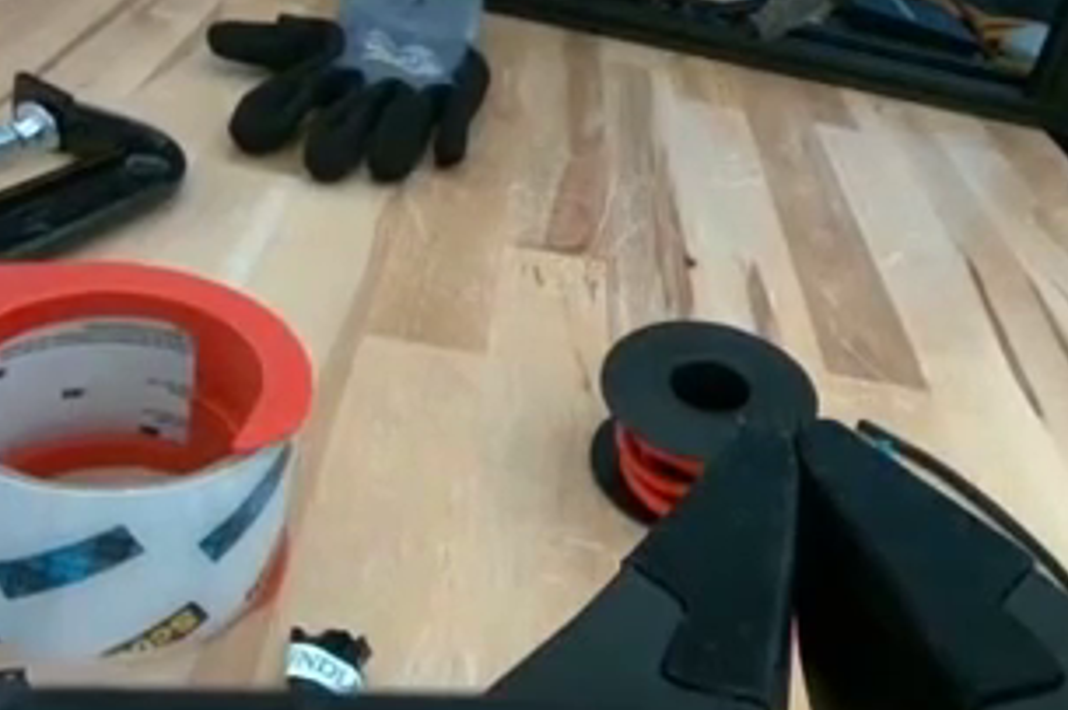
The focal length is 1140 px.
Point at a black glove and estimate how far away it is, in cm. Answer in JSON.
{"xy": [393, 103], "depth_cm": 52.2}
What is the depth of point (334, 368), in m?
0.38
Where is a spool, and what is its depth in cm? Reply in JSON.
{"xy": [698, 382], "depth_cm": 36.5}
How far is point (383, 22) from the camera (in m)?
0.62
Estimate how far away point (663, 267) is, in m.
0.49
